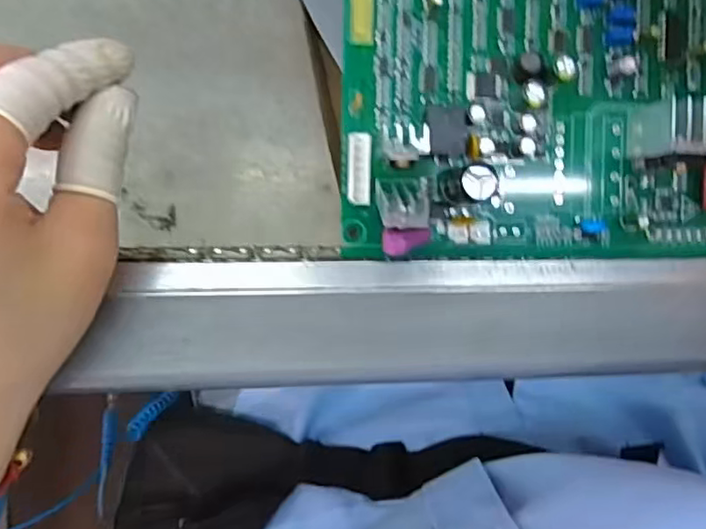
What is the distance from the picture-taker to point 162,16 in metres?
0.340

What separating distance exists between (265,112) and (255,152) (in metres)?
0.022

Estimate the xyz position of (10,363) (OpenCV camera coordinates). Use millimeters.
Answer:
(-99, 28, 196)

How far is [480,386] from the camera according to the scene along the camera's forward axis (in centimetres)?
37.4

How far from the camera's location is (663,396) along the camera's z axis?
0.380m

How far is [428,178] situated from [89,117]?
124 mm

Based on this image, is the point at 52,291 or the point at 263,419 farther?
the point at 263,419

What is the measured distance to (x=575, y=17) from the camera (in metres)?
0.245

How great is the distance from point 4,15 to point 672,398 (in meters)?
0.443

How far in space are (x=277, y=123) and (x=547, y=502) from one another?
0.762 feet

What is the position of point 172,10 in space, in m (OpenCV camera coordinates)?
(-0.097, -0.139, 0.340)

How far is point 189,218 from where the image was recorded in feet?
1.151

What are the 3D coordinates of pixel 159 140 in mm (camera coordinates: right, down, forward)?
(-103, -68, 346)

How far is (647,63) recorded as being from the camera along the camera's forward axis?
0.247 metres

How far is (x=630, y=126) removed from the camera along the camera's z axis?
0.249m

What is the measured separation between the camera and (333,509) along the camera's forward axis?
0.355 metres

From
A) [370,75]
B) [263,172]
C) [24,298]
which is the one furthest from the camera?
[263,172]

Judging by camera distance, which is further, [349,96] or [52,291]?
[349,96]

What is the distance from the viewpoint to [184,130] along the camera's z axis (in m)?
0.347

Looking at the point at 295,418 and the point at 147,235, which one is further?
the point at 295,418

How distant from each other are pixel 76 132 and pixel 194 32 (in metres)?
0.157

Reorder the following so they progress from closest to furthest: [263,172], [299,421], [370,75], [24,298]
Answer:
[24,298] < [370,75] < [263,172] < [299,421]

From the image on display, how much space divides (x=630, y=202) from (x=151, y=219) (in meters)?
0.246
